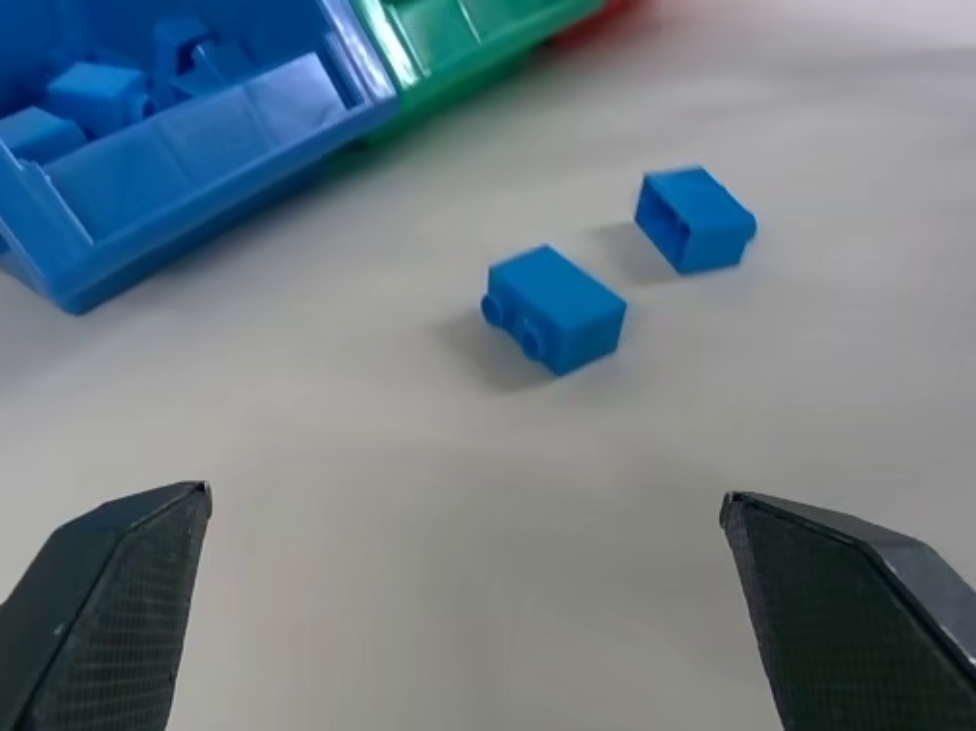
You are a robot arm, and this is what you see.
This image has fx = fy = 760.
Actual length of the small blue block at (x=544, y=299), please. (Unit: centimetres) Number only. Answer: 3.8
how wide the small blue block at (x=544, y=299) is (centimetres)? Number only. Answer: 2.6
At what distance from the camera does the small blue block at (x=544, y=299) appear (centimetres)? Number only. Answer: 19.1
